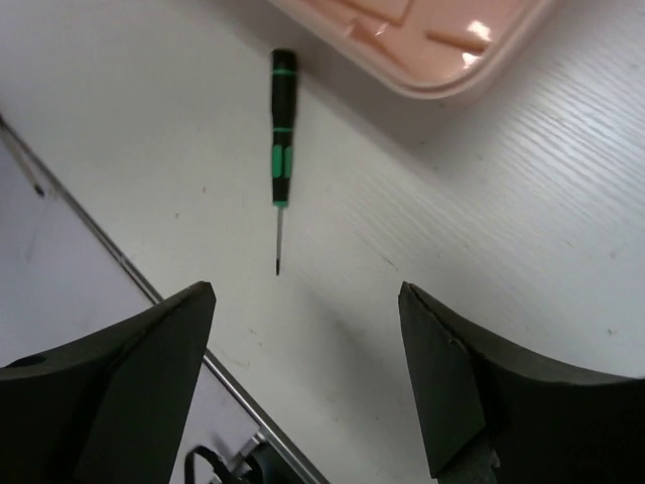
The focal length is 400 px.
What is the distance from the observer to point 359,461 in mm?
275

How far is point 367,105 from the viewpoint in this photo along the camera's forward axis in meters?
0.24

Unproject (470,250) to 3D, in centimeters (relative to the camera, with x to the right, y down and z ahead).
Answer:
(8.5, 0.1, 22.8)

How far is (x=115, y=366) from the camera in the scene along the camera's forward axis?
0.08m

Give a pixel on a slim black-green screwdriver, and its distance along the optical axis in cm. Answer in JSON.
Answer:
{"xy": [280, 131], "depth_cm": 26.0}

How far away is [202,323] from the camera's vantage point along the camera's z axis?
13.7cm

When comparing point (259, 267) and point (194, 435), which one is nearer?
point (259, 267)

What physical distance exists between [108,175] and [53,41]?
0.13 meters

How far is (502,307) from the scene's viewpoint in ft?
0.74

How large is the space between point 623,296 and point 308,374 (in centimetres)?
19.5

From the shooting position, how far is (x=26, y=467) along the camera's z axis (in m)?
0.06

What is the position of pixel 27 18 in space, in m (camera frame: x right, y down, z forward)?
(-0.266, -0.207, 0.353)

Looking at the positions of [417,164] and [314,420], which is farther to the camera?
[314,420]

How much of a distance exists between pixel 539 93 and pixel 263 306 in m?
0.22

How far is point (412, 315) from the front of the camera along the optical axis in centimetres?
13.0

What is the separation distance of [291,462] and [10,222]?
1.199 feet

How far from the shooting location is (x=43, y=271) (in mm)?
387

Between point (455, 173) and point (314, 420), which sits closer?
point (455, 173)
